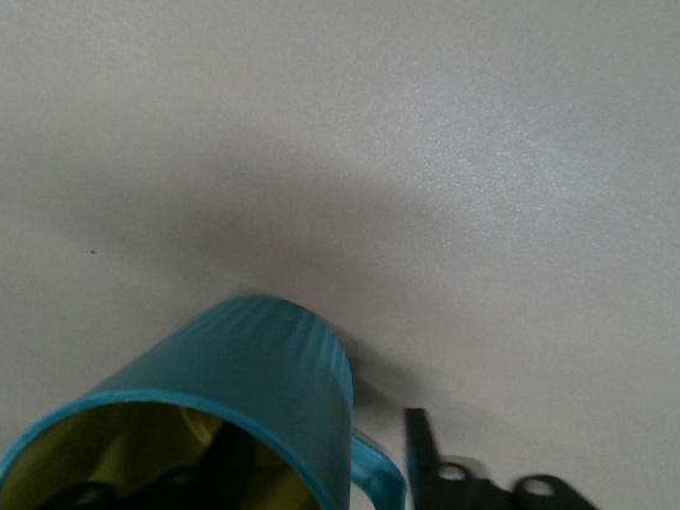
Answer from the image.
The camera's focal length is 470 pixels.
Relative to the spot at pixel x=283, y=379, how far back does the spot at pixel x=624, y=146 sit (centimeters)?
4.1 centimeters.
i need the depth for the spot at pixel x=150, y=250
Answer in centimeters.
18.5 centimeters.
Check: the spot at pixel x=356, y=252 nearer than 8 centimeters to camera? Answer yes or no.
No.
